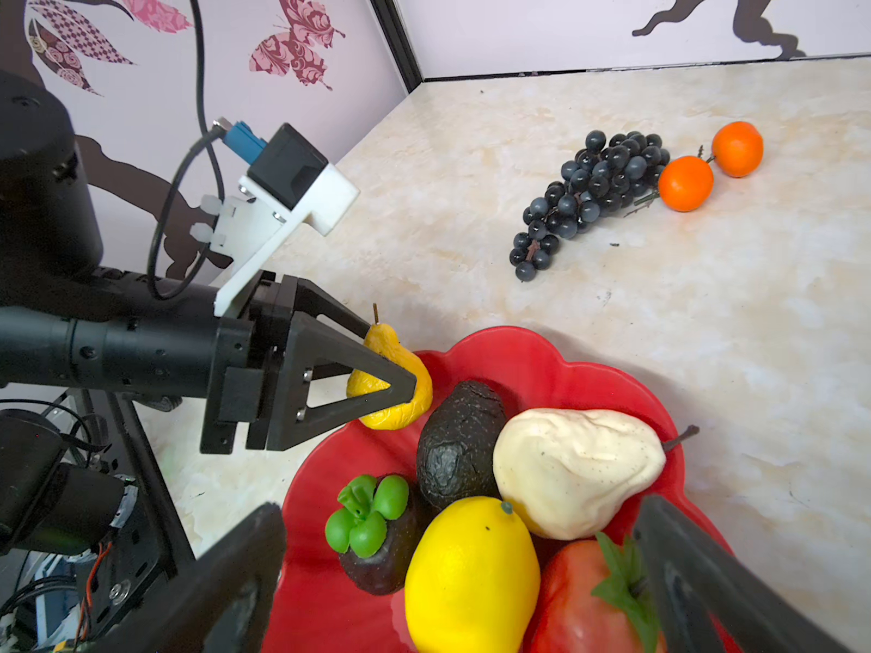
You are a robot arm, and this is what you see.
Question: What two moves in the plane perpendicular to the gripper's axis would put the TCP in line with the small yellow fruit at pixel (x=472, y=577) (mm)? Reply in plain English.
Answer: The in-plane displacement from the gripper axis to the small yellow fruit at pixel (x=472, y=577) amounts to 4 millimetres right and 87 millimetres down.

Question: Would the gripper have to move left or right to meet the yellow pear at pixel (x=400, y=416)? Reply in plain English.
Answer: The side of the gripper that the yellow pear at pixel (x=400, y=416) is on is the left.

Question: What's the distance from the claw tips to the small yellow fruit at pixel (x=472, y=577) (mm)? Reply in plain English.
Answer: Measured from the fingertips, the small yellow fruit at pixel (x=472, y=577) is 95 millimetres away.

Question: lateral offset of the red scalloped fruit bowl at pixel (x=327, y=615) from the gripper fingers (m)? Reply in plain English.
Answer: The arm's lateral step to align the jaws with the red scalloped fruit bowl at pixel (x=327, y=615) is 0.082 metres left.

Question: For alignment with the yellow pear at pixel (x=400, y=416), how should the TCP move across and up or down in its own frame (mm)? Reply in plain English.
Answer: In the gripper's frame, pointing the fingers straight at the yellow pear at pixel (x=400, y=416) calls for a shift of 41 millimetres left and 71 millimetres down.

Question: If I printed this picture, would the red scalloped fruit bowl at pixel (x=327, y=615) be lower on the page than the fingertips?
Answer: Yes.

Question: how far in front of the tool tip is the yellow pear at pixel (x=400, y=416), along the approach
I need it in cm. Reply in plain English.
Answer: Only counting the approach direction, the yellow pear at pixel (x=400, y=416) is forward of the fingertip plane by 11.9 centimetres.

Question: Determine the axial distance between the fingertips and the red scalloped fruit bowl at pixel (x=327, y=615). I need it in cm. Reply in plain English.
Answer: In the gripper's forward direction, the gap from the tips to the red scalloped fruit bowl at pixel (x=327, y=615) measures 6.0 centimetres.

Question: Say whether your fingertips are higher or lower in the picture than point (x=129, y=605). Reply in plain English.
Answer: The fingertips are higher in the picture.

